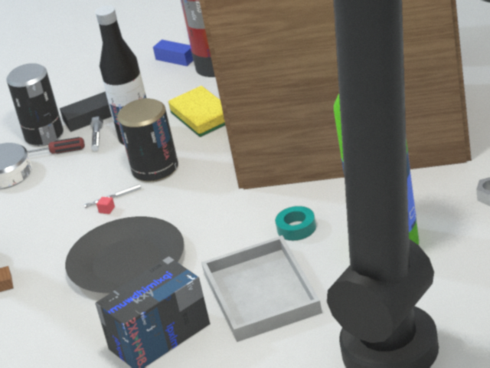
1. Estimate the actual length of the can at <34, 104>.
Around 0.13 m long.
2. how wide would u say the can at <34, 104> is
0.07 m, roughly.
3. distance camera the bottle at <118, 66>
2.28 m.
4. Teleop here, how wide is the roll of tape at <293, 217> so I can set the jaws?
That'd be about 0.06 m.
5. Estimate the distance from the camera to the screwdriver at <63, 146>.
Estimated at 2.37 m.
